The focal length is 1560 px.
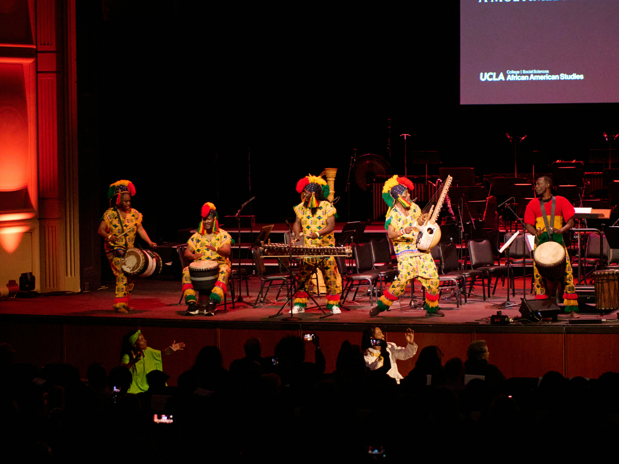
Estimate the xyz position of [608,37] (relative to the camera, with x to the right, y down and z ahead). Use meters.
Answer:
(5.04, -3.27, 26.29)

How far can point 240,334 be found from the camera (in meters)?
17.3

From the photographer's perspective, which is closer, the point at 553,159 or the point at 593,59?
the point at 593,59

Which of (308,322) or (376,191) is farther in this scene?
(376,191)

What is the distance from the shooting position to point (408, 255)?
1758 cm

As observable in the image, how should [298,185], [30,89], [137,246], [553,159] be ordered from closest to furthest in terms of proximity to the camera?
[298,185] < [30,89] < [137,246] < [553,159]

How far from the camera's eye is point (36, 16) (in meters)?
22.4

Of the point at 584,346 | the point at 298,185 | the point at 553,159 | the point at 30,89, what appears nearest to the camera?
the point at 584,346

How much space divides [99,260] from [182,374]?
13983 millimetres

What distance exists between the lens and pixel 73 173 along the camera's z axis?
75.6 ft

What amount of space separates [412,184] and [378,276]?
1225 mm

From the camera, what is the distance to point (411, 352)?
1556 centimetres

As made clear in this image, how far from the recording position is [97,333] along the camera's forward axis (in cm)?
1798

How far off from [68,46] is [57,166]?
1.75 metres

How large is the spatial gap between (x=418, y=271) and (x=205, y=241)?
2.75 meters

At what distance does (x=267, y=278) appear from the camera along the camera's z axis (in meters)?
19.4

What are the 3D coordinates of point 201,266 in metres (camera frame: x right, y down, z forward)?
(-1.27, 0.41, 18.47)

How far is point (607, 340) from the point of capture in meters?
15.9

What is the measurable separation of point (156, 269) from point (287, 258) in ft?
5.50

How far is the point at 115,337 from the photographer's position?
58.7ft

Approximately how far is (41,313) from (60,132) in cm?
446

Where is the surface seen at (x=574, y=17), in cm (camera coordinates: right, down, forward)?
(447, -362, 2636)

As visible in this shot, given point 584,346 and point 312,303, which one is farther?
point 312,303
